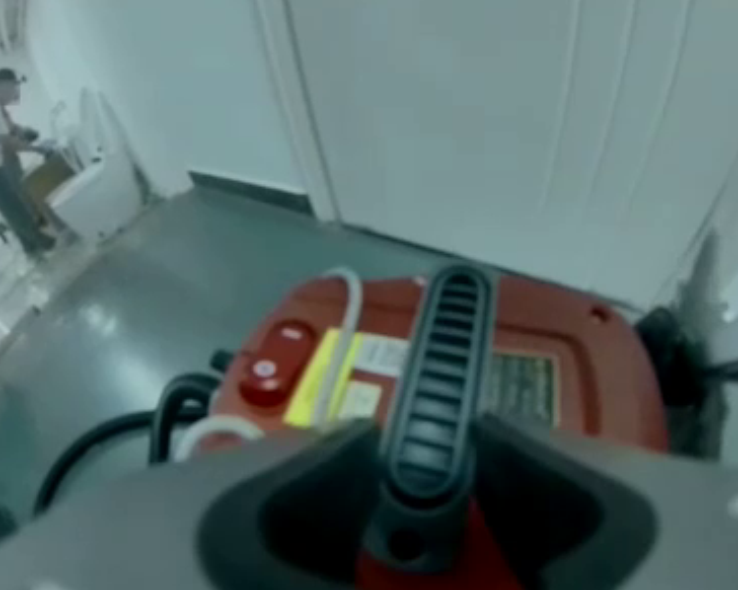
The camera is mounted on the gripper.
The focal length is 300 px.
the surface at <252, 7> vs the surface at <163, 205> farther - The surface at <163, 205>.
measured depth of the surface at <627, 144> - 14 inches.
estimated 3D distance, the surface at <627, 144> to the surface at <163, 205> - 71 inches.
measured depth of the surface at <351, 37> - 19 inches.
